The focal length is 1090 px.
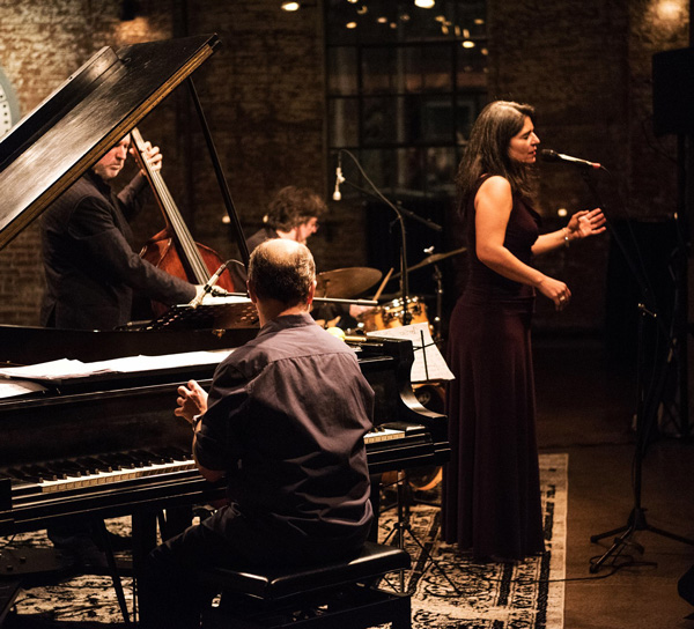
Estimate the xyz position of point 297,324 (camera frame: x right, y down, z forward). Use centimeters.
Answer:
(-12, 2, 268)

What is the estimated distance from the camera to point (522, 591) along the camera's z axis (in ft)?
13.4

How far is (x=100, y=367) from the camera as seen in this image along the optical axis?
304 centimetres

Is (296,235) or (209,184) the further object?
(209,184)

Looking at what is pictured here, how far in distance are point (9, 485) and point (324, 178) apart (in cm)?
992

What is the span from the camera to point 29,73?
10602 mm

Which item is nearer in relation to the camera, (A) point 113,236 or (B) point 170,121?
(A) point 113,236

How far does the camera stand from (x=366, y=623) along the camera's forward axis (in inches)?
107

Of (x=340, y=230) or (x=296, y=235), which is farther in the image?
(x=340, y=230)

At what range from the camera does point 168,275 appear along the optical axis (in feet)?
13.4

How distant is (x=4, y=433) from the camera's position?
8.98 feet

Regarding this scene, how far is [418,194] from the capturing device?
12.3 meters

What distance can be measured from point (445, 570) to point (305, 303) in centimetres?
204

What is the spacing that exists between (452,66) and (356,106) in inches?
46.0

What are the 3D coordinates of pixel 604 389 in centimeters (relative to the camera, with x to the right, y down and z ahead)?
(213, 62, 902)

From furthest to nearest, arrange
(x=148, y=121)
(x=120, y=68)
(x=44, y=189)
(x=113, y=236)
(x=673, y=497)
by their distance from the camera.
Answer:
1. (x=148, y=121)
2. (x=673, y=497)
3. (x=113, y=236)
4. (x=120, y=68)
5. (x=44, y=189)

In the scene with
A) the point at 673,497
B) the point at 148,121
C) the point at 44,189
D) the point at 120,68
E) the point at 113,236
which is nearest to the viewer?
the point at 44,189

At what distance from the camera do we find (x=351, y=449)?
265 centimetres

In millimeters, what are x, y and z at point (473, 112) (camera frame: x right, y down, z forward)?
(1424, -2269, 12227)

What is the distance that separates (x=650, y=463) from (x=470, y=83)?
6.80 metres

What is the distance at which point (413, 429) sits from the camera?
3303 mm

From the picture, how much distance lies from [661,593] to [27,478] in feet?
8.25

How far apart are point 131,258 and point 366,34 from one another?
28.5ft
